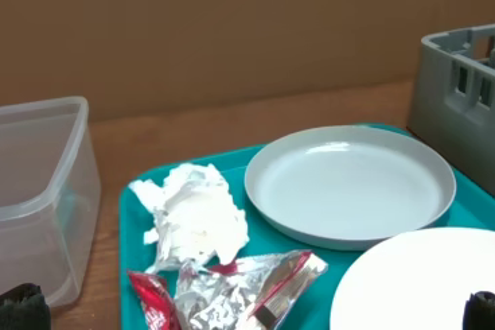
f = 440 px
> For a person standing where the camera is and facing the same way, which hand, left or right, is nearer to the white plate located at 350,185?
Right.
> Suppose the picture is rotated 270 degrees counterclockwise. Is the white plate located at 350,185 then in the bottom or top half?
Bottom.
